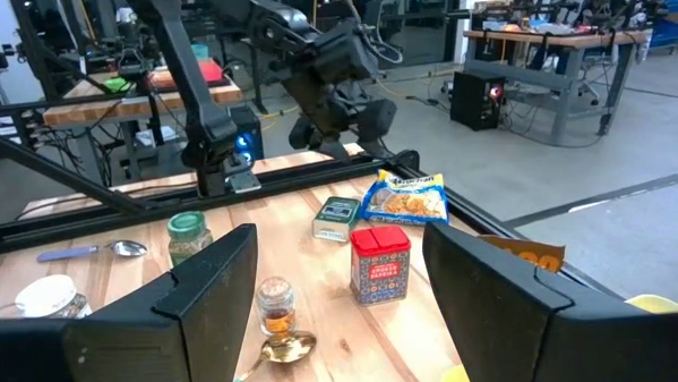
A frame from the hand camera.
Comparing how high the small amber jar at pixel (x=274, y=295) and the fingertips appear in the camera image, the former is lower.
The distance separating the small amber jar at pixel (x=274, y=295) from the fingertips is 30.5 cm.
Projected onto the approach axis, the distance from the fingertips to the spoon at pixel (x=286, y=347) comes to 19.9 cm.
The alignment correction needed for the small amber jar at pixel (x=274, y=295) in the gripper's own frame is 5.3 cm left and 19.6 cm down.
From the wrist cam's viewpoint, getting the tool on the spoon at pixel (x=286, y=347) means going down.
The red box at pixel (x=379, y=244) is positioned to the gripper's right.
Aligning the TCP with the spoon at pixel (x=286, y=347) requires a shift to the left.
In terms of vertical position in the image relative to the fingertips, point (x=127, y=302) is further down.
